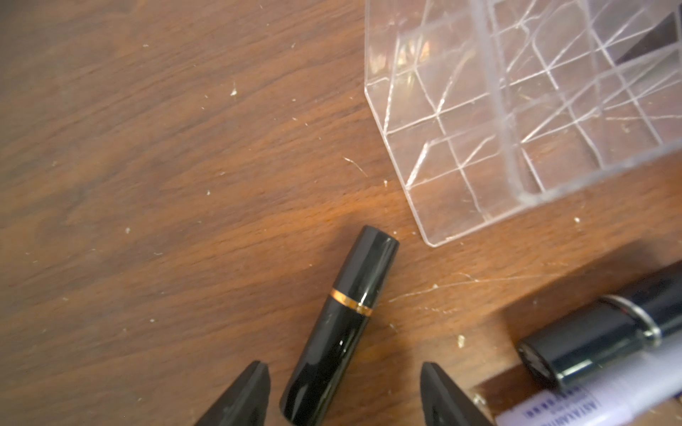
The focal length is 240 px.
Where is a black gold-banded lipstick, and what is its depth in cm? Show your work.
Position in the image: (351, 299)
Endpoints: (317, 318), (359, 338)
Span in pixels = sqrt((359 - 317)^2 + (338 - 318)^2) = 47 px
Actual span: about 1.9 cm
Depth = focal length * actual span / span in pixels = 240 * 1.9 / 47 = 9.7 cm
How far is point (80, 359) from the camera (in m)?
0.12
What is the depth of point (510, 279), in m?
0.11
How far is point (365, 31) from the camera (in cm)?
14.1
